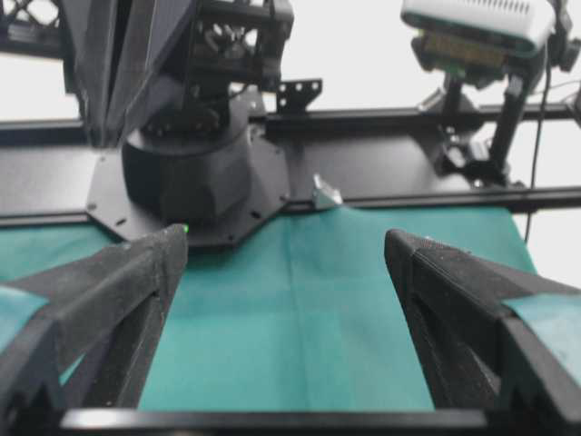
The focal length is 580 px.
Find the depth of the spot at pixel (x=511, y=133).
Its depth is about 64.8 cm.
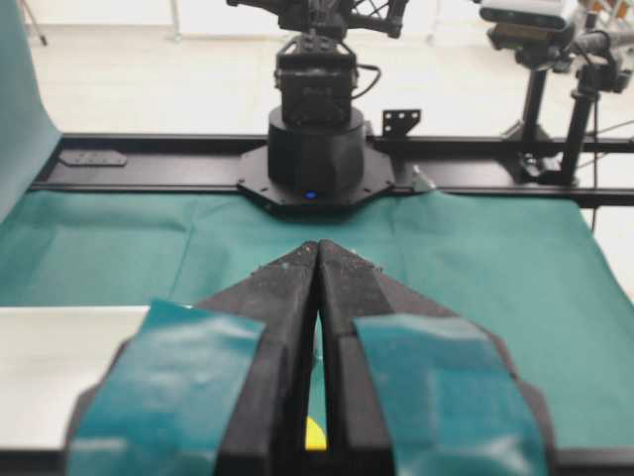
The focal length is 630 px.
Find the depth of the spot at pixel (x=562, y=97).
Its depth is about 305.9 cm.
